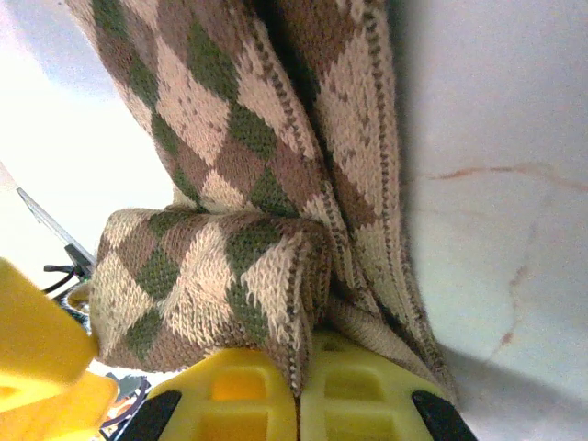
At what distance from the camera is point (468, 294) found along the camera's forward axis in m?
0.068

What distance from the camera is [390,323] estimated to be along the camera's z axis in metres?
0.077

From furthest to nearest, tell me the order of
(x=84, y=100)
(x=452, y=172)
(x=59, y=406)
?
1. (x=84, y=100)
2. (x=59, y=406)
3. (x=452, y=172)

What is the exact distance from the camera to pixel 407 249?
0.071 meters

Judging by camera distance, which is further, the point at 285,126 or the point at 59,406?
the point at 59,406

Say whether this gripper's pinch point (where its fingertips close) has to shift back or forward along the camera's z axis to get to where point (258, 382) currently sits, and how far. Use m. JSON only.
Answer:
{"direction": "back", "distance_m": 0.022}

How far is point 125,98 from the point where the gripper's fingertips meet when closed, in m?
0.080

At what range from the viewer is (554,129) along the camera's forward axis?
44 mm

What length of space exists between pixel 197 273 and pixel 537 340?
6.5cm

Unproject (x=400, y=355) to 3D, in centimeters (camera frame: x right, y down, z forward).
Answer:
(2.2, 2.7, 7.2)

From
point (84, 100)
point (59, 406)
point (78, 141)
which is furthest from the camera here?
point (78, 141)

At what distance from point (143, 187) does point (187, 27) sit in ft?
0.361

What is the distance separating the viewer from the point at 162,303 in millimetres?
85

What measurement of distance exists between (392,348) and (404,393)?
11 millimetres

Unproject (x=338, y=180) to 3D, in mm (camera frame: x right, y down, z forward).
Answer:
(8, -7, 63)

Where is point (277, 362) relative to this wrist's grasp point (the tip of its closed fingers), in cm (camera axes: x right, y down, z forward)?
(-0.4, -0.8, -2.9)

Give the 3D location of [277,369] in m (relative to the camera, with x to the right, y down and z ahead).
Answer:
(-0.003, 0.029, 0.070)

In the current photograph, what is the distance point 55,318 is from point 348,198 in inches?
3.48

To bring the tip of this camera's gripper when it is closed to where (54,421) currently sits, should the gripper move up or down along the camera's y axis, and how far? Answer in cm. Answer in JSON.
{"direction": "down", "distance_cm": 2.9}

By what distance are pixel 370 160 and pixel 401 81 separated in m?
0.013

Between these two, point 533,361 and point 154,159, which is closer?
point 533,361

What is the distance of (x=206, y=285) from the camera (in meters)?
0.072

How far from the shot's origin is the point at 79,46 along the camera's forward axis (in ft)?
0.413

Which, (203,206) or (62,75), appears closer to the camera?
(203,206)

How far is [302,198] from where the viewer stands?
68 mm

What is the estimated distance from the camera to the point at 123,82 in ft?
0.297
